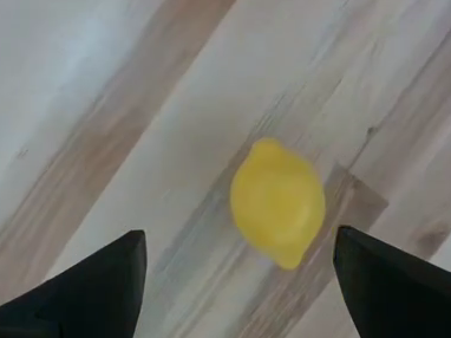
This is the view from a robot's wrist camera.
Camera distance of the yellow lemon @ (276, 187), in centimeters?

16.0cm

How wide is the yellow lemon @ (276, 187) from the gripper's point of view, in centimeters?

4.6cm

